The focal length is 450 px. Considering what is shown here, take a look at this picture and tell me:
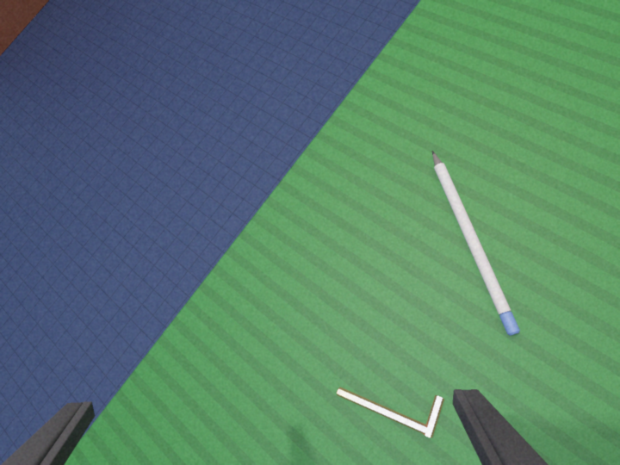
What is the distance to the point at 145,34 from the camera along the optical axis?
56.46 inches

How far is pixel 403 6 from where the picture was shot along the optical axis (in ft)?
3.884

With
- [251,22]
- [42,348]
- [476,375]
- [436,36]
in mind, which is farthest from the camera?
[251,22]

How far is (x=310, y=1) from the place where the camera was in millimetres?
1281

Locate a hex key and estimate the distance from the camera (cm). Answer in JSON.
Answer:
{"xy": [396, 415], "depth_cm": 26.1}

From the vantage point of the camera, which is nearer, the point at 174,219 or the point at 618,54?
the point at 618,54

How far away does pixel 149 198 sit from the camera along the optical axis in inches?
47.84

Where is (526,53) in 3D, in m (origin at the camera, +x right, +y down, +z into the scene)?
(0.154, -0.127, 0.317)

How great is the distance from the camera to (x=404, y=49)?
0.347m

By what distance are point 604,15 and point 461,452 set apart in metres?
0.304

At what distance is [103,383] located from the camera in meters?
1.074

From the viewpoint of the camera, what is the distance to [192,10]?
140.7 cm

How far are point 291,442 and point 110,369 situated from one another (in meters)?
0.953

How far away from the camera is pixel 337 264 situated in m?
0.306

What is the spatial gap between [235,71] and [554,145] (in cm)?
112.7

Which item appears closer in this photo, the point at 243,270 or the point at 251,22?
the point at 243,270

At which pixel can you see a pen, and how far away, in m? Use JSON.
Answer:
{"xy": [476, 248], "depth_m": 0.276}

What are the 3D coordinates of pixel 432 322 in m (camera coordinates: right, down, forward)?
(0.076, 0.056, 0.277)

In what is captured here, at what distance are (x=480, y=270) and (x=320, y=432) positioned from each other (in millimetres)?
139
